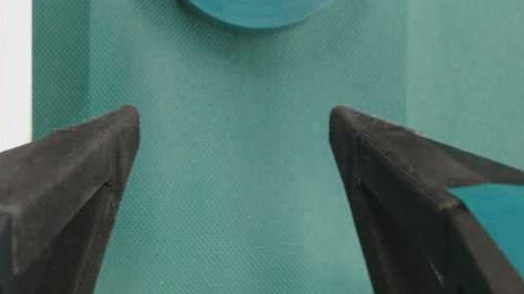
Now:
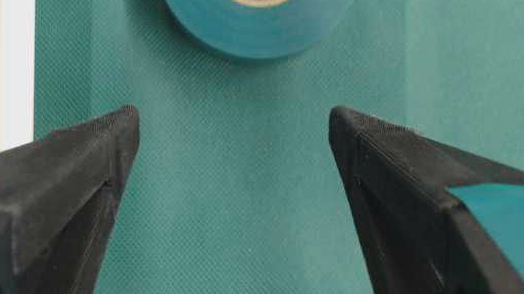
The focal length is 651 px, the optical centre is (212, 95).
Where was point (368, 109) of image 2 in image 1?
[368, 79]
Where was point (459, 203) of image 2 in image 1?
on the gripper
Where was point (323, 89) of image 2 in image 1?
[323, 58]
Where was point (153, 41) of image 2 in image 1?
[152, 9]
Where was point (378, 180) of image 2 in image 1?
on the gripper
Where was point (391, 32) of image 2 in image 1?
[393, 0]
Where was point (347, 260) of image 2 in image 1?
[345, 229]
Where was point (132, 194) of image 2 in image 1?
hidden
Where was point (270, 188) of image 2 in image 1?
[269, 157]
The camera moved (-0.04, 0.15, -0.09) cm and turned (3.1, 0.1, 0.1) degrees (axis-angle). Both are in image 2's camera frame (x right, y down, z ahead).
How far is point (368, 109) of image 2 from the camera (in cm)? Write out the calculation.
Same point in image 1: (368, 79)
Lens distortion: small
With the camera's turn undone = (368, 79) rotated by (-3.1, -0.1, -0.1) degrees = (367, 114)
Disparity in y = 114 - 109 = 5 px, too small to triangulate
Estimated depth ≈ 23.9 cm
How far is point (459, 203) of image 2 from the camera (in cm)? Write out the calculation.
Same point in image 1: it moves with the camera, so can't triangulate
Estimated depth ≈ 9.6 cm
